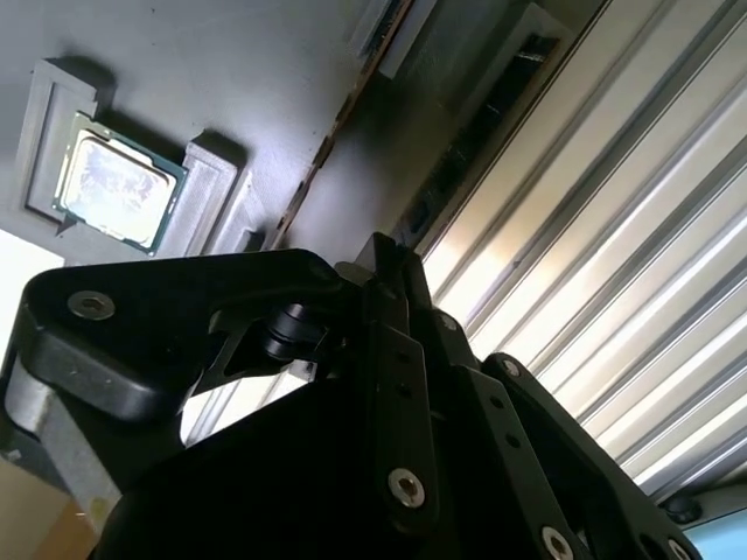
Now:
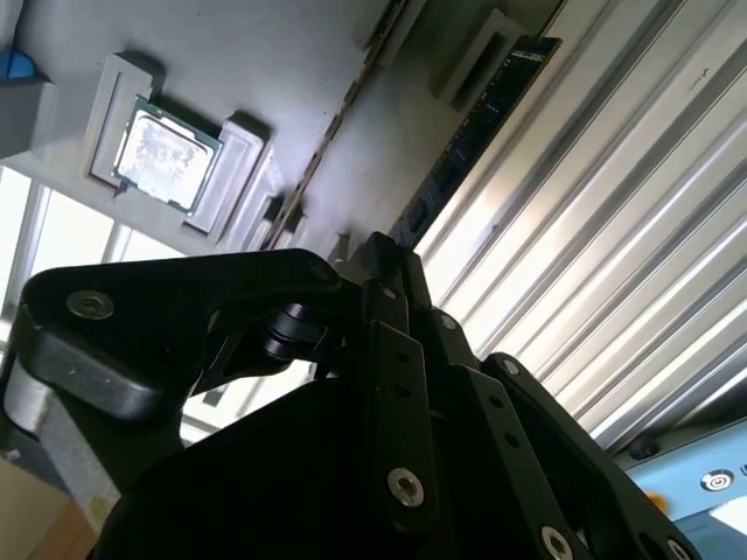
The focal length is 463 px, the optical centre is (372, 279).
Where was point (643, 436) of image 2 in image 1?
[682, 495]
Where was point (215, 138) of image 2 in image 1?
[178, 164]
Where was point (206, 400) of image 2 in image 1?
hidden
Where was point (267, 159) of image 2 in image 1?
[244, 187]
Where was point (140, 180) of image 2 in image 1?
[88, 214]
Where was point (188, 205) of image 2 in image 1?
[148, 244]
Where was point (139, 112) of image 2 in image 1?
[81, 133]
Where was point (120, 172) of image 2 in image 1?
[63, 204]
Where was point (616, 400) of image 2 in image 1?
[650, 456]
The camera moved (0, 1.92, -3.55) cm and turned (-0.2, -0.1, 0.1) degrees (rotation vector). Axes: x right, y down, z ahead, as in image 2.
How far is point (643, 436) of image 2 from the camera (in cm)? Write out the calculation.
Same point in image 1: (682, 495)
Lens distortion: small
With the camera's turn undone = (682, 495) rotated by (0.2, 0.1, -0.1) degrees = (683, 493)
Shift in y = 493 - 436 = 57 px
Pixels from centre = 493 - 279 = 214 px
Depth = (focal length × move down - pixels from centre × move ahead) / shift = (463 × 1.92 - 214 × (-3.55)) / 57 = (888.96 - (-759.7)) / 57 = 1648.66 / 57 = 28.9 cm
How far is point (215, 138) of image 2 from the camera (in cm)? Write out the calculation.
Same point in image 1: (178, 164)
Lens distortion: small
With the camera's turn undone = (178, 164) rotated by (0.2, 0.1, -0.1) degrees = (179, 163)
Shift in x = 179 - 215 = -36 px
Pixels from centre = 179 - 372 = -193 px
Depth = (focal length × move right - pixels from centre × move ahead) / shift = (463 × 0 - (-193) × (-3.55)) / (-36) = (0 - 685.15) / (-36) = -685.15 / (-36) = 19.0 cm
